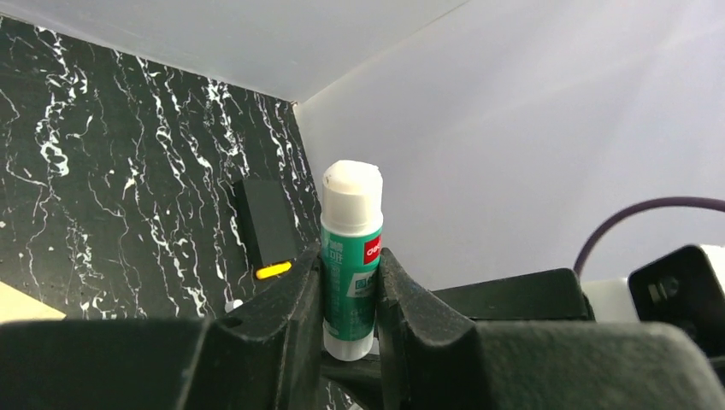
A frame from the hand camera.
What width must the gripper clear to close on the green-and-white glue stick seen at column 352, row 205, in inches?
0.7 in.
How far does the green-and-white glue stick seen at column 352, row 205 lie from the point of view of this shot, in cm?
10.4 cm.
